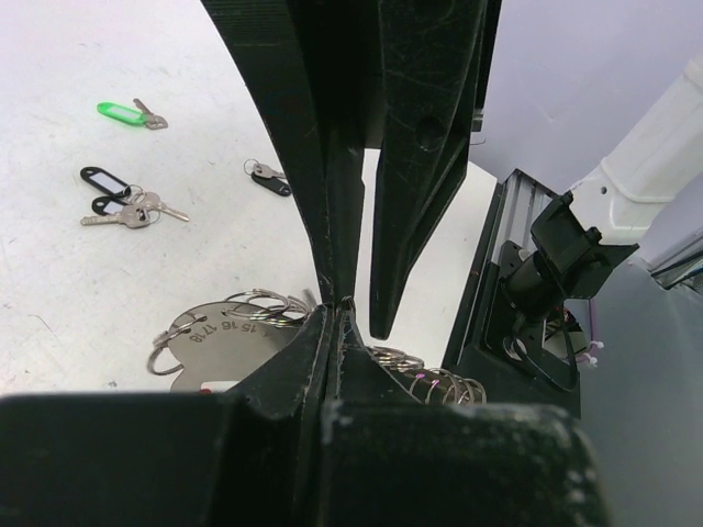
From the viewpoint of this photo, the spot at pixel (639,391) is 51.1 centimetres away.
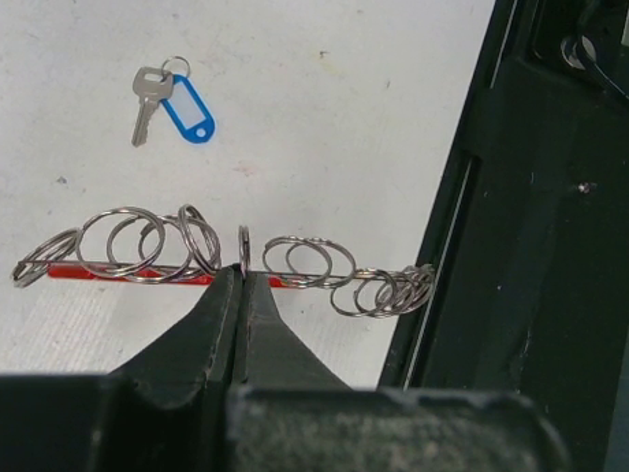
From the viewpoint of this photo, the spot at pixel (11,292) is 28.4 centimetres away.
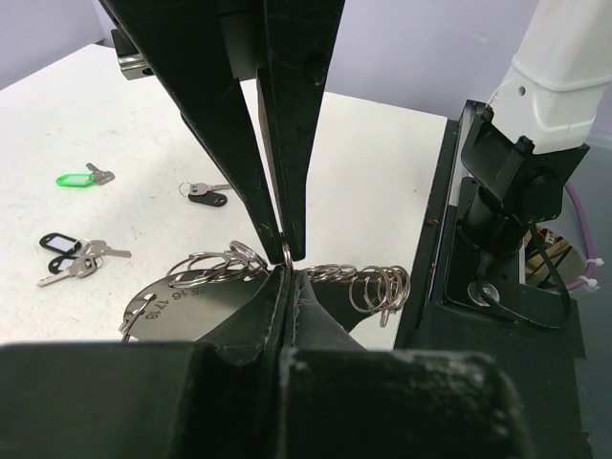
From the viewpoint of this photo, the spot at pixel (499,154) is 31.4 centimetres away.
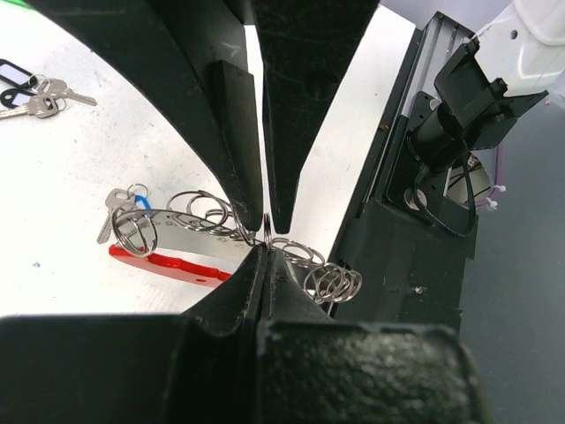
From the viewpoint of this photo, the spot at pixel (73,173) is 31.2 centimetres away.
